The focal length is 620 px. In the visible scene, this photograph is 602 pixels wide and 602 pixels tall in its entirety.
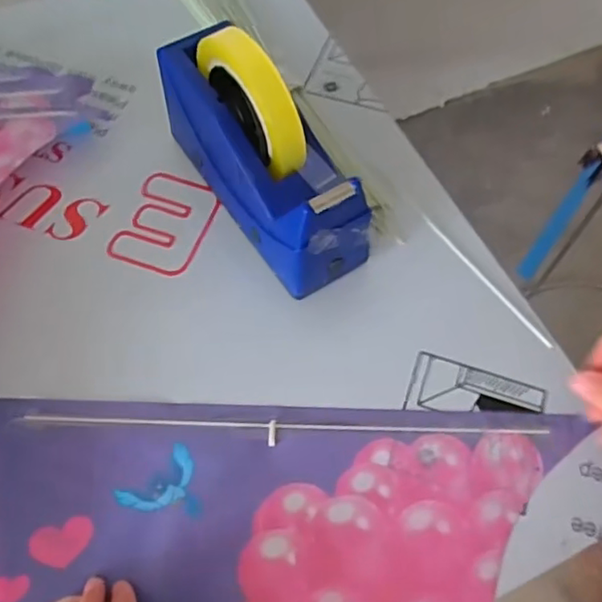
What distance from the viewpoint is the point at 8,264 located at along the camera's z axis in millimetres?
490

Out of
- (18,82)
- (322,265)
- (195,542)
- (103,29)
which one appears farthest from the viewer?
(103,29)

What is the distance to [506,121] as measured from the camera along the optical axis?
1256 millimetres

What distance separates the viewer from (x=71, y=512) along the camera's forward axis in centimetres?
39.3

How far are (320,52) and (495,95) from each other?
31.02 inches

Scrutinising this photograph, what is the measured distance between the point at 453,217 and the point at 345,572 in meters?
0.29

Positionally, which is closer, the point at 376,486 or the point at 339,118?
the point at 376,486

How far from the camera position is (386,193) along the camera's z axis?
0.52 m

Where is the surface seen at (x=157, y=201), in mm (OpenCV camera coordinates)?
(-122, -85, 523)

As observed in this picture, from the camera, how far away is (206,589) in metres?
0.37

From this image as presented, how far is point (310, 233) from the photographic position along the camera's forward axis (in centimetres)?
41.3

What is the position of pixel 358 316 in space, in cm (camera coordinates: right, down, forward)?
(4.6, 1.3, 49.3)

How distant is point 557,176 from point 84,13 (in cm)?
90.3

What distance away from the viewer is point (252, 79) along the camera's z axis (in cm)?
40.7

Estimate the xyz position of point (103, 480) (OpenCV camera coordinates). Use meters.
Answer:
(-0.129, 0.118, 0.404)

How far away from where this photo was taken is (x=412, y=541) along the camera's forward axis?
0.39 m

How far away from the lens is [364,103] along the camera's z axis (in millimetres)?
587

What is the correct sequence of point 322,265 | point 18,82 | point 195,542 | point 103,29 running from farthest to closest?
point 103,29 → point 18,82 → point 322,265 → point 195,542

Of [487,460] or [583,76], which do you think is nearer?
[487,460]

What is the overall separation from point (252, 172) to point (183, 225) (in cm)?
10.5

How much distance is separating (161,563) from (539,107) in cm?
119.6

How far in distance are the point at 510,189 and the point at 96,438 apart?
3.221ft

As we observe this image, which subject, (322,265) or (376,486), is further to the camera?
(322,265)
